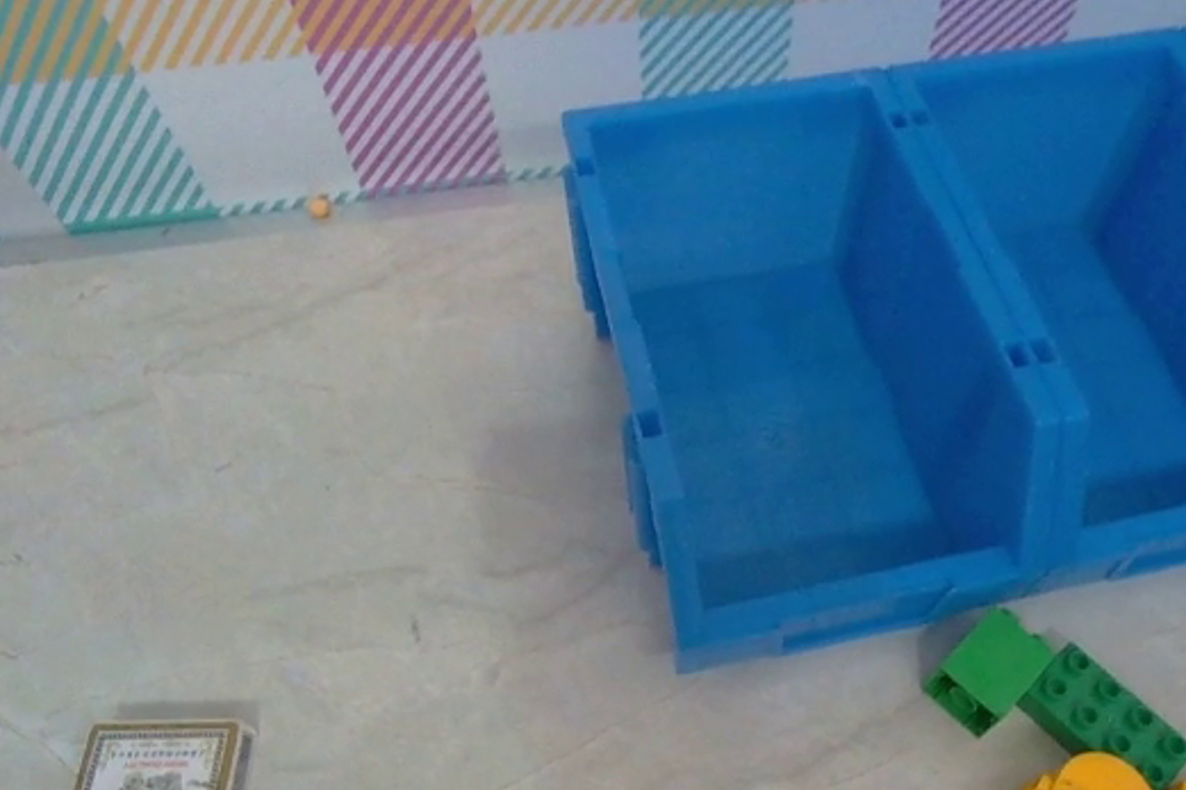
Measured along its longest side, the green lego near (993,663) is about 4.8 centimetres.
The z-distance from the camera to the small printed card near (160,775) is 35.0 centimetres.
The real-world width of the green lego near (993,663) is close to 3.3 centimetres.
